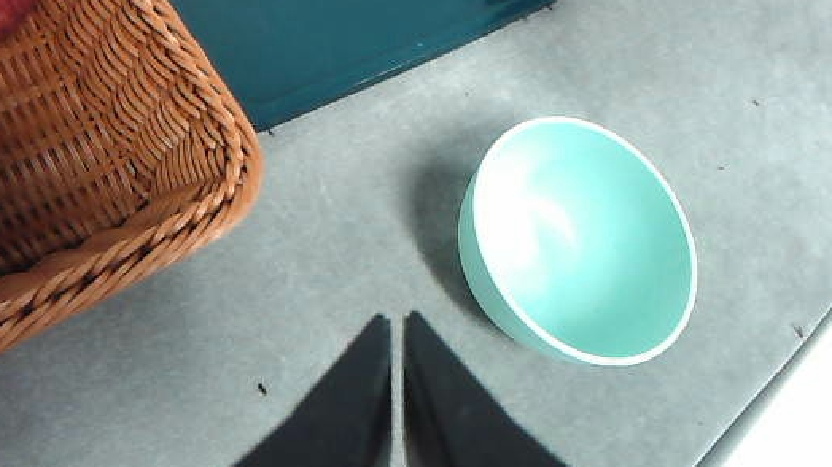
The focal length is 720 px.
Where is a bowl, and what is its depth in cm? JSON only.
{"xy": [575, 240], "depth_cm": 40.4}
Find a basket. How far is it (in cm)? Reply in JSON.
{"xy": [123, 161], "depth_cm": 31.6}
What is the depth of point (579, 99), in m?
0.448
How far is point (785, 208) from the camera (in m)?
0.474
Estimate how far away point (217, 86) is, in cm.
28.7
